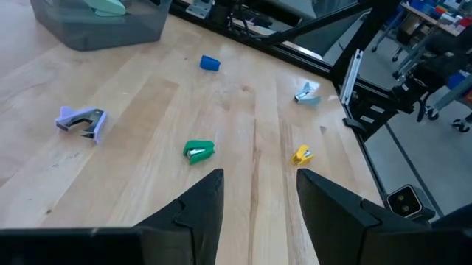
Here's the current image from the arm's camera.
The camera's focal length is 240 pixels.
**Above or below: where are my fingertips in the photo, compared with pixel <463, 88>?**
Below.

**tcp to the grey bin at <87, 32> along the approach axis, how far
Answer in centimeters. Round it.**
Around 29 centimeters.

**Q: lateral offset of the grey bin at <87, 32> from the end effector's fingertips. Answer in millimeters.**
237 millimeters to the left.

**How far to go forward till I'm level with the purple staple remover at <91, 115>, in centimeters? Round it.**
Around 17 centimeters.

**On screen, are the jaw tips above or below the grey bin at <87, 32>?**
Below.

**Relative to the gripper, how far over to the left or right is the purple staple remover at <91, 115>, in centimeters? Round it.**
18 centimeters to the left.

